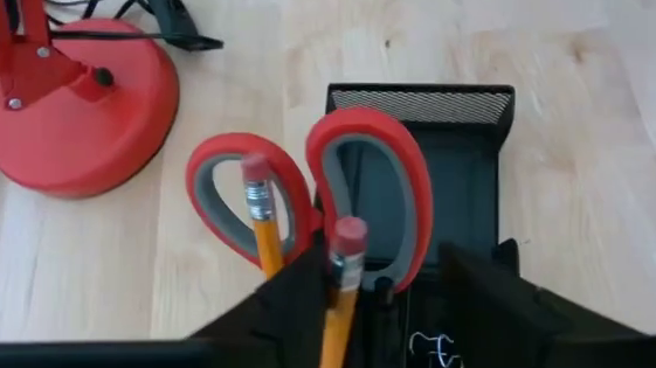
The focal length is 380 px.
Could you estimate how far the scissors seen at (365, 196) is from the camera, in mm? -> 245
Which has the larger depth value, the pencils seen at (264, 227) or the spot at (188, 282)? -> spot at (188, 282)
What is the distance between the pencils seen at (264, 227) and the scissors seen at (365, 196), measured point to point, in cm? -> 15.0
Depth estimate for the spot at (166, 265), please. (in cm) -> 25.9
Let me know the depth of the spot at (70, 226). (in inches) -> 11.2
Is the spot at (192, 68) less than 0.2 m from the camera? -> No
